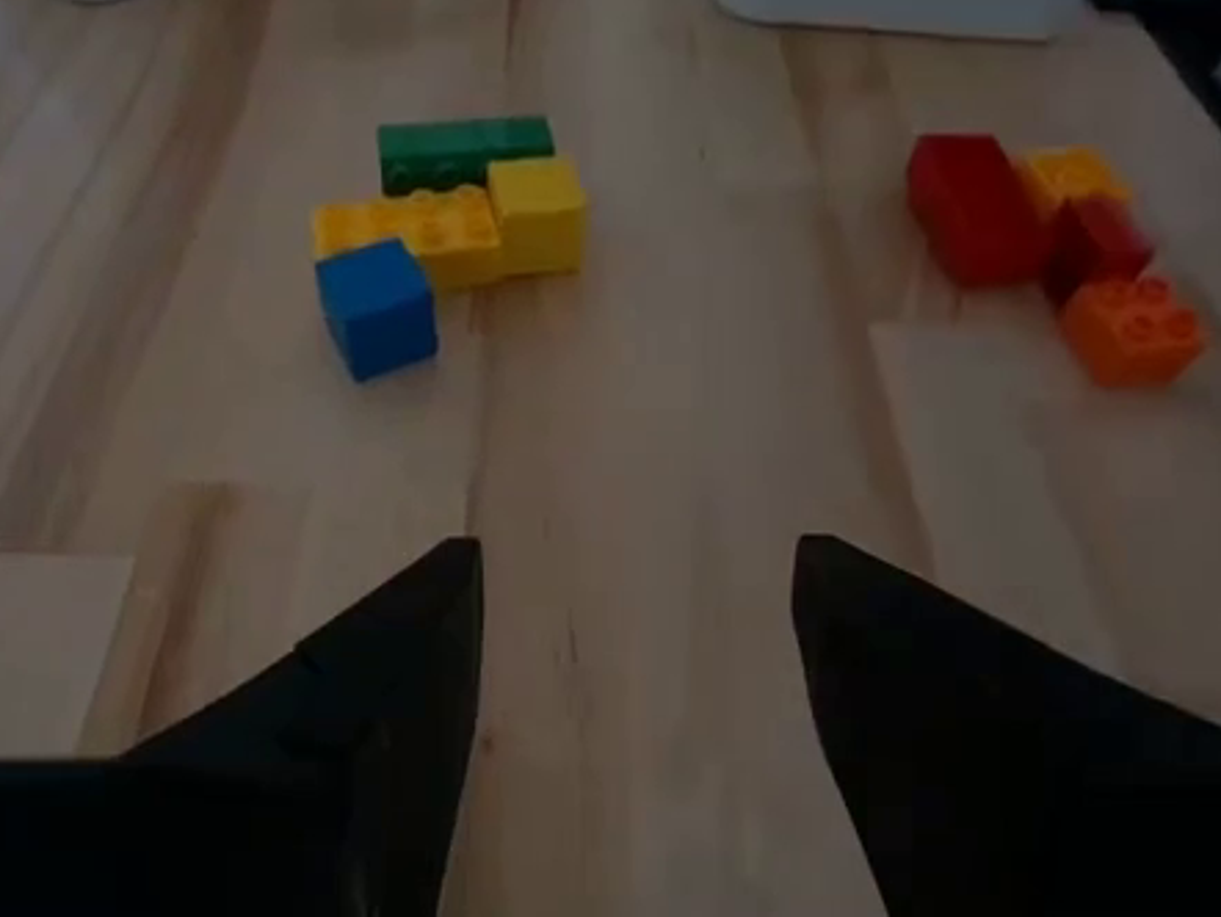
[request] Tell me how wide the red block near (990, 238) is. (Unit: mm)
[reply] 38 mm
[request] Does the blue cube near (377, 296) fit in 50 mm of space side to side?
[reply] yes
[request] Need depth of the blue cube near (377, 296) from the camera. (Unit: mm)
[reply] 279 mm
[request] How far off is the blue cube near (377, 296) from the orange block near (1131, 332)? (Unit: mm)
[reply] 250 mm
